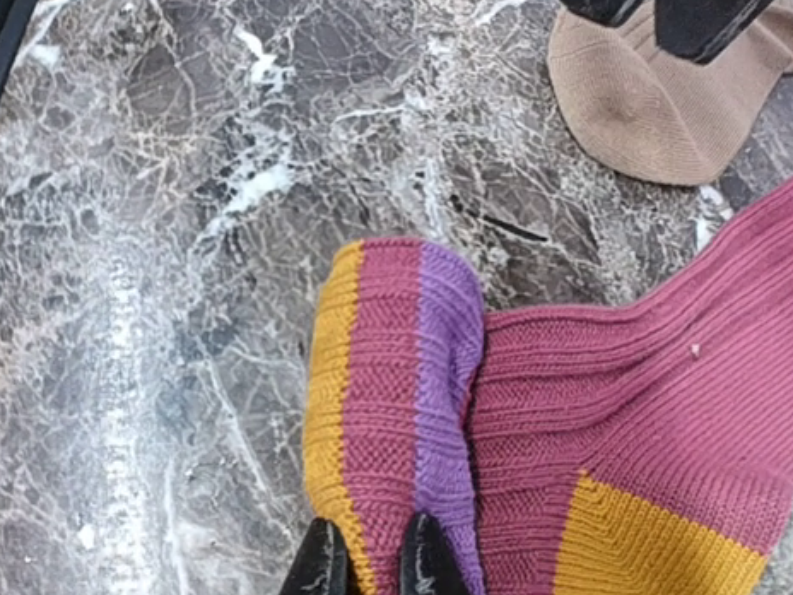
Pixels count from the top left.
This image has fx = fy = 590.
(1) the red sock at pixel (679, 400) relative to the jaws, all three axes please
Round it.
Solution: 0.07 m to the right, 0.01 m up and 0.03 m forward in the hand's frame.
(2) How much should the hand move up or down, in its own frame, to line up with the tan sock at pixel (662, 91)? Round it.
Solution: The gripper's vertical error to the tan sock at pixel (662, 91), expressed in its own frame, is 0.06 m up.
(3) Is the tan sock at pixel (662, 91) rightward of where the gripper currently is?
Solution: yes
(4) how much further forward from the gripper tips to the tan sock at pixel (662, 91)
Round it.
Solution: 0.10 m along the approach axis.
